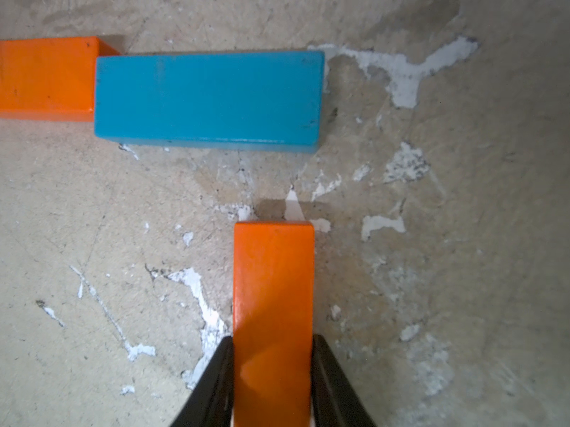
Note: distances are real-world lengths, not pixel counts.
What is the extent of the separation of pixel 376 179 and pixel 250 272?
57mm

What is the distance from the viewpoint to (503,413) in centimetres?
9.2

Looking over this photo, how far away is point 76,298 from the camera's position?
11.4 cm

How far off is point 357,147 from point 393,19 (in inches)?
1.78

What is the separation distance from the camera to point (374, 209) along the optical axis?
9.4 cm

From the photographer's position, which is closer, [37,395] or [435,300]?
[435,300]

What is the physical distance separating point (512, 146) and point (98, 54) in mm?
159

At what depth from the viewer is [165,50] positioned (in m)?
0.103

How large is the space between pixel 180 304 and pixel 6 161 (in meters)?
0.118

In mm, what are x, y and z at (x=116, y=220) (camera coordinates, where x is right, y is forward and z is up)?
(-80, 109, -3)

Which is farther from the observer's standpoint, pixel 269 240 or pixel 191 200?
pixel 191 200

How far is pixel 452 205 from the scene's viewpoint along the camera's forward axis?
0.091 m

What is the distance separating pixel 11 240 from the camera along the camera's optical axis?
0.118 metres

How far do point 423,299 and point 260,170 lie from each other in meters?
0.078

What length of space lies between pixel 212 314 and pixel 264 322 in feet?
0.108

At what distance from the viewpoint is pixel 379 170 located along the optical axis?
94 mm

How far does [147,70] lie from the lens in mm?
88

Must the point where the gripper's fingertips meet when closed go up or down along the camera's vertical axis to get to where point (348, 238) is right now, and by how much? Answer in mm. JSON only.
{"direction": "up", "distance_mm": 41}

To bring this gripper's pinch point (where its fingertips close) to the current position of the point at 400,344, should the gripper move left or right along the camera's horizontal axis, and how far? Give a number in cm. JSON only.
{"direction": "right", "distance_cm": 4.9}

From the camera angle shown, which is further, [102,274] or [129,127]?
[102,274]

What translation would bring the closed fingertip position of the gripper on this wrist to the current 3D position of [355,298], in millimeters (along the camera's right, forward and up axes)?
(33, 1, 19)

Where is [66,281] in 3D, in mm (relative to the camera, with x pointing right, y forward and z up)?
(-110, 114, -32)

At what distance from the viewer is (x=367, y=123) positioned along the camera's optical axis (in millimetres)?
94

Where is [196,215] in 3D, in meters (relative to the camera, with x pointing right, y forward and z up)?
(-0.039, 0.104, -0.001)

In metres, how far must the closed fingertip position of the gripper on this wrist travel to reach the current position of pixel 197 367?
0.039
